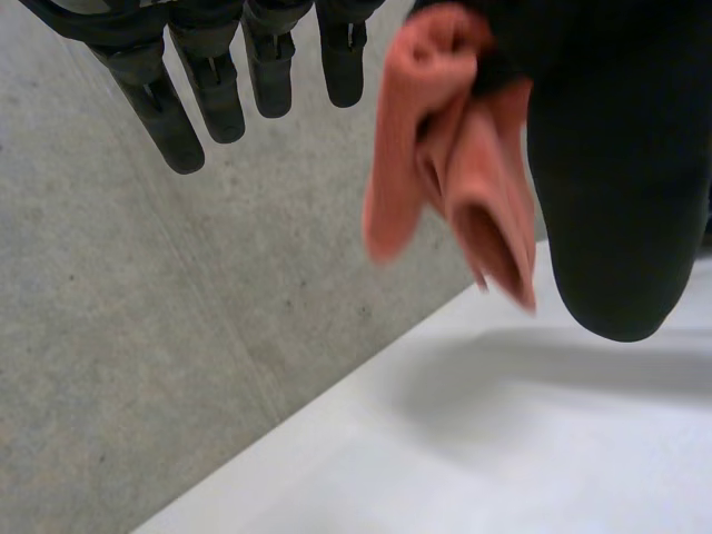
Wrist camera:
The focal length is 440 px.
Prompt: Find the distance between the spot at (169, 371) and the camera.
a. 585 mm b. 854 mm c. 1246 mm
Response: a. 585 mm

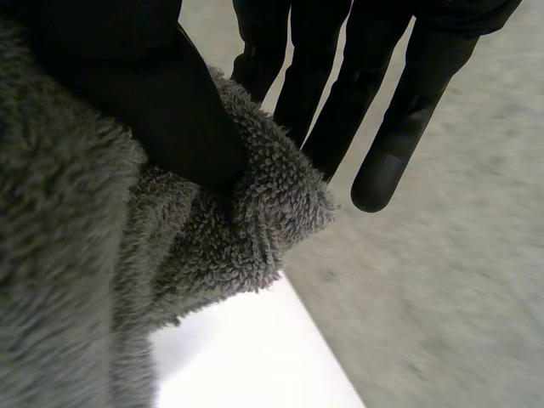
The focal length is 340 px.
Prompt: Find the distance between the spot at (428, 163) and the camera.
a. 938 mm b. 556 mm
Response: b. 556 mm

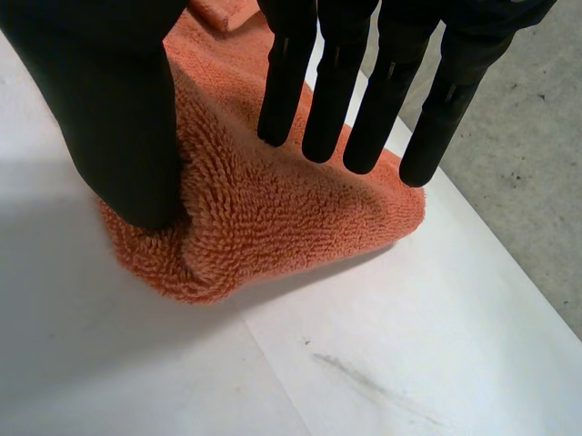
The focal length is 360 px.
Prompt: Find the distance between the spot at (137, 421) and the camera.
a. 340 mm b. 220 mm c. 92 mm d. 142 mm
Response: c. 92 mm

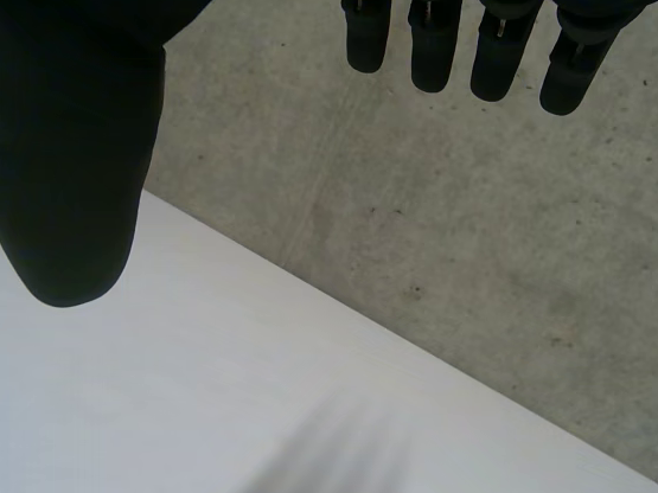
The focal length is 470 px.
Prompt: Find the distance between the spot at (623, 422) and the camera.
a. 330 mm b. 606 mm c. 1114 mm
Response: b. 606 mm

